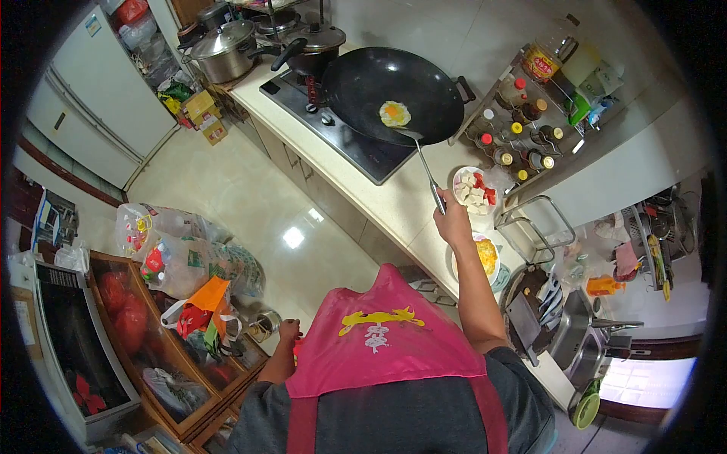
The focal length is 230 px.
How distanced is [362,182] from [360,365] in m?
0.599

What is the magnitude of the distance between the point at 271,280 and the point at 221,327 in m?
0.672

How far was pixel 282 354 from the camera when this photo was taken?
1.789ft

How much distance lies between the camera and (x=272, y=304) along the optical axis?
4.634ft

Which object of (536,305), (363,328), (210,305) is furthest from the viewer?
(210,305)

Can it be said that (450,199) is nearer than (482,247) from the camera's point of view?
Yes

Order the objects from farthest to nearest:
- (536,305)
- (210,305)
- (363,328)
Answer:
(210,305)
(536,305)
(363,328)

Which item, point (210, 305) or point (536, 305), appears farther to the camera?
point (210, 305)

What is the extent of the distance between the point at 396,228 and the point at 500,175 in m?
0.436

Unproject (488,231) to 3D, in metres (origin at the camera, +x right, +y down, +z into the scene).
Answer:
(0.458, 0.000, 0.769)

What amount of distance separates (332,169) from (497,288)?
2.282ft

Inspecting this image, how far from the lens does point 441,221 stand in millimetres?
481

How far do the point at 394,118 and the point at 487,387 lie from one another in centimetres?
78.7

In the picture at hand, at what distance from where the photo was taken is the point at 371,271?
4.840 ft

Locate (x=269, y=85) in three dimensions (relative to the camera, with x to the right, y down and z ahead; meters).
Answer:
(-0.423, -0.653, 0.833)

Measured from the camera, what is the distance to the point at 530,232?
786 mm

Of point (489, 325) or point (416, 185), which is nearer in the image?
point (489, 325)

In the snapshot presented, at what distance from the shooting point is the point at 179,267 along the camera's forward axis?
733 millimetres

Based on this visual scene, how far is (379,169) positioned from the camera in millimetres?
762

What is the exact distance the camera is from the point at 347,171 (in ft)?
2.472

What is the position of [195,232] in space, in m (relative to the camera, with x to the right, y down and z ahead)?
(-1.003, 0.007, 1.130)

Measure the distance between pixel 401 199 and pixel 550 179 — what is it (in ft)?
1.843

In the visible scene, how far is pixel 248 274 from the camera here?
4.073 feet
